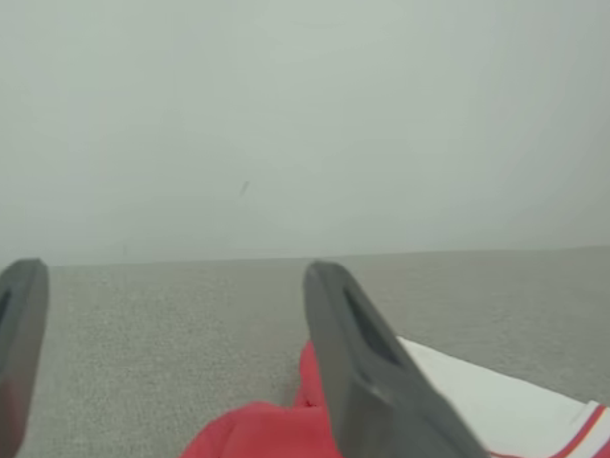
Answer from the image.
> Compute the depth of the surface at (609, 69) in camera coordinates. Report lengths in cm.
approximately 78.4 centimetres
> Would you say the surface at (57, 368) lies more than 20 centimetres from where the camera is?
yes
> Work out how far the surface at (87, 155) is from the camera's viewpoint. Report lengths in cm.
approximately 57.5 centimetres
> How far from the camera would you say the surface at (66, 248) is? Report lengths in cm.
approximately 59.8 centimetres
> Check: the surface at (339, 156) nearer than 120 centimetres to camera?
yes
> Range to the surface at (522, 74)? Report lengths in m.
approximately 0.740 metres
